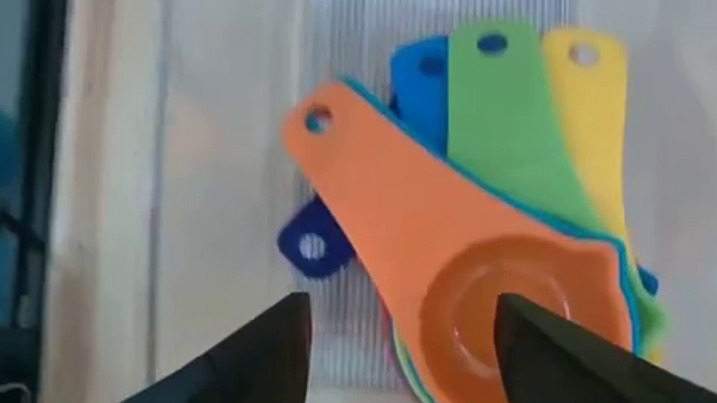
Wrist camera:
- Looking at this photo, what's the depth of the point at column 381, row 379?
- 22 cm
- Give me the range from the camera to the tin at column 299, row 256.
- I can't spot any tin.
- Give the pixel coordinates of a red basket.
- I'd need a view that shows the red basket, and this one doesn't.
- Estimate how far from the lens the orange cup at column 466, row 314 is.
- 15 cm
- Between the point at column 551, row 107 and the point at column 207, row 312, what's the distance?
- 17 cm
